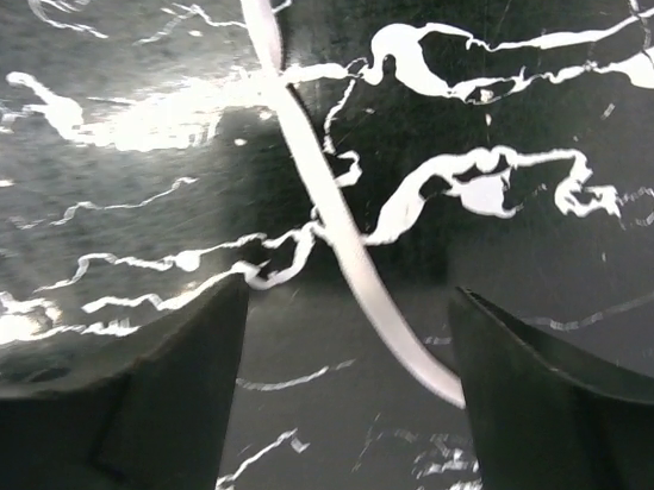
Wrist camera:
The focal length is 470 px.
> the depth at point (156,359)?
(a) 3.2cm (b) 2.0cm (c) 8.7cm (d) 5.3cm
c
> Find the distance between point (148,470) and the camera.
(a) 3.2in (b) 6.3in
a
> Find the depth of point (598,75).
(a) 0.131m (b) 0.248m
a
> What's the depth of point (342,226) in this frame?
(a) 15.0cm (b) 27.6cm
a
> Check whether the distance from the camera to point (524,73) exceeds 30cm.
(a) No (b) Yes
a
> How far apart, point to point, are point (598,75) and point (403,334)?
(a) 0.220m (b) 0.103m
b
